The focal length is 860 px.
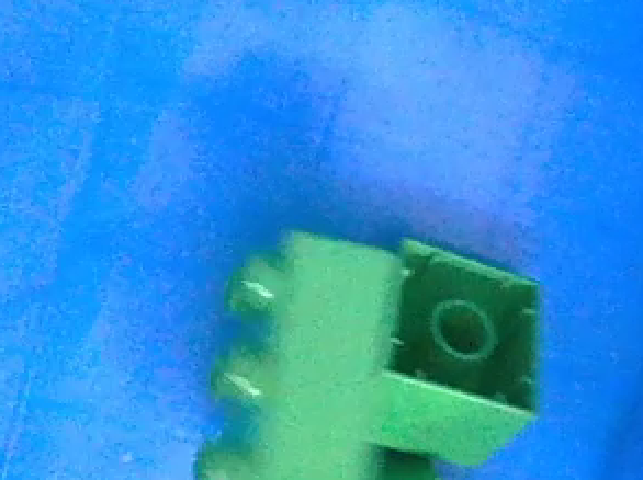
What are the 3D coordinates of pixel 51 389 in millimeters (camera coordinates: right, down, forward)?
(-53, 30, 180)

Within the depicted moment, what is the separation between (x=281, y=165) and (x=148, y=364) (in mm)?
49

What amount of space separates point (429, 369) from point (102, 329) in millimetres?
66

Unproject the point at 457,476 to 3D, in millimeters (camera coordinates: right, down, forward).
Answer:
(30, 53, 190)

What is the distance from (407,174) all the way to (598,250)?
4.6cm

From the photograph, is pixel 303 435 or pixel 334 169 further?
pixel 334 169

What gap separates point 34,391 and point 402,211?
82mm

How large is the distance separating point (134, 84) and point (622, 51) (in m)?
0.099

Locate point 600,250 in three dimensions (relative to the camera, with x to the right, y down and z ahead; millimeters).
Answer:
(62, 2, 184)

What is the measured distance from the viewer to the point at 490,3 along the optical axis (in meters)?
0.174

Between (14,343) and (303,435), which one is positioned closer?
(303,435)

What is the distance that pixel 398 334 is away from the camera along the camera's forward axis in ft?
0.542

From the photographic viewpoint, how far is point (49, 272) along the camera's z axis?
17.5 centimetres

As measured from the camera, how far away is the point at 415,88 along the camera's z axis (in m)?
0.176

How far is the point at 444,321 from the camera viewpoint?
168mm

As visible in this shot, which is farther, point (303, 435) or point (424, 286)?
point (424, 286)

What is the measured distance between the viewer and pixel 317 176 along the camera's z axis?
0.583ft

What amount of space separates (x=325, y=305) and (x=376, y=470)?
0.058 metres

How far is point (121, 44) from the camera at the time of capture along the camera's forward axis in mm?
171

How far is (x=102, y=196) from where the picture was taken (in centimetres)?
17.6

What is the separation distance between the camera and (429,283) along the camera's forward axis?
16.9 centimetres
